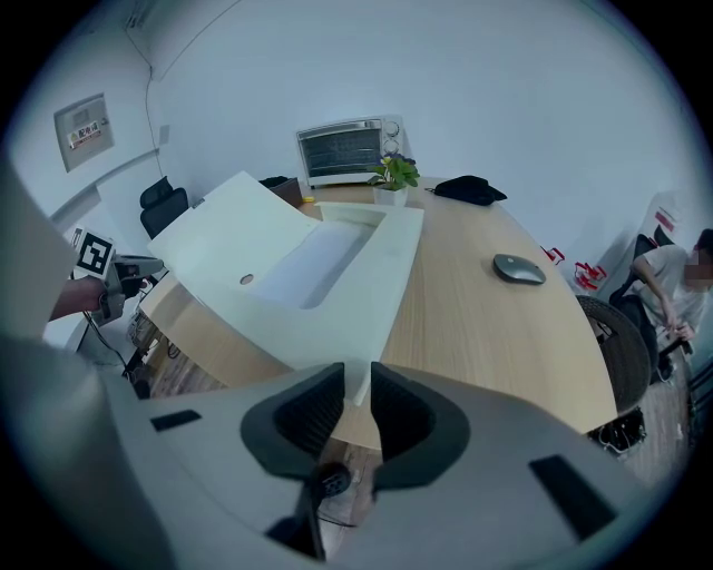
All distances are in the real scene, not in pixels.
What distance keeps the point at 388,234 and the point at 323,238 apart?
0.547ft

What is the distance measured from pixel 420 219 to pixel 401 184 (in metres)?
0.145

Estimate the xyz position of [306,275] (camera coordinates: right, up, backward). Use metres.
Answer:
(-0.078, 0.011, -0.265)

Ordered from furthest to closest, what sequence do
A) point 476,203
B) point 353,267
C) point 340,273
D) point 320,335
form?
point 476,203 → point 340,273 → point 353,267 → point 320,335

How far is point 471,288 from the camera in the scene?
216 millimetres

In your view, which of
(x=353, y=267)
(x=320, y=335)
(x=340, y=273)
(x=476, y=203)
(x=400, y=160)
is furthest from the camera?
(x=476, y=203)

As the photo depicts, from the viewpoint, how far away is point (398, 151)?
1.646 ft

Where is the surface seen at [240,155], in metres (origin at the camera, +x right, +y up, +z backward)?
(-0.768, 0.847, -0.826)

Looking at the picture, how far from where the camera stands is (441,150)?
24.81 inches

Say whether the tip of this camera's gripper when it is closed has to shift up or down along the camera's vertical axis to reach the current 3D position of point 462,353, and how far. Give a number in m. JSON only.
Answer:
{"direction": "down", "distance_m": 0.024}

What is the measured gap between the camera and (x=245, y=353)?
179mm

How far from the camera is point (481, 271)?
238mm

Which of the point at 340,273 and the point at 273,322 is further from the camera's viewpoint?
the point at 340,273

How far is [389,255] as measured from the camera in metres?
0.187

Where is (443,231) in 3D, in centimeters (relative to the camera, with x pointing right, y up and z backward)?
(19.5, 11.3, -33.6)

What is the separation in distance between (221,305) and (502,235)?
1.759 ft

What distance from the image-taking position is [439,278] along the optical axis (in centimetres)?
23.6

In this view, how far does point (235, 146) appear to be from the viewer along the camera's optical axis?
0.781 metres

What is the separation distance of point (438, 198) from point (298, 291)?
0.527 metres

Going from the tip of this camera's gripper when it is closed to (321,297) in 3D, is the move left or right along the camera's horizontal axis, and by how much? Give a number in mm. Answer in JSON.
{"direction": "left", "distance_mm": 40}

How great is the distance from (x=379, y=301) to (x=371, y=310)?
0.011 metres

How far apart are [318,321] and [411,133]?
3.021ft

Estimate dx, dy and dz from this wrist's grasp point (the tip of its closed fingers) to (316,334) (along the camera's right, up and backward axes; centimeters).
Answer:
(-2.5, 1.0, -2.6)

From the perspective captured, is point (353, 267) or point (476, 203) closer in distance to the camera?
point (353, 267)

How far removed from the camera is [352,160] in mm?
583

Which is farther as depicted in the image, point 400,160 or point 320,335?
point 400,160

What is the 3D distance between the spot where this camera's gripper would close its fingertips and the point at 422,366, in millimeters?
93
